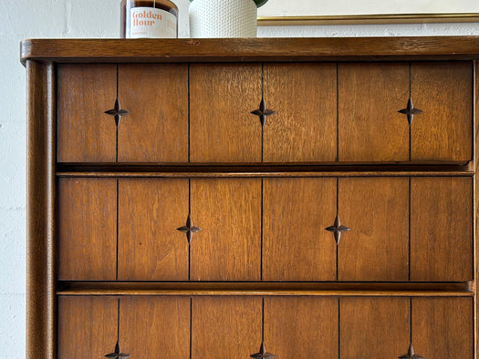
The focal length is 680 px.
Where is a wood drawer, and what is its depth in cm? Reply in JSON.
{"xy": [266, 228], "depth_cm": 93.8}
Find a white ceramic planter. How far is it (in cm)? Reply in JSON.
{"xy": [223, 15], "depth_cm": 102.8}
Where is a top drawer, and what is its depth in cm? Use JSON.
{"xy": [265, 113], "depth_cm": 93.7}
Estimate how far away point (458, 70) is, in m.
0.930
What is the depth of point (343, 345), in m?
0.933
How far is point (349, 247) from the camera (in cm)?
93.4
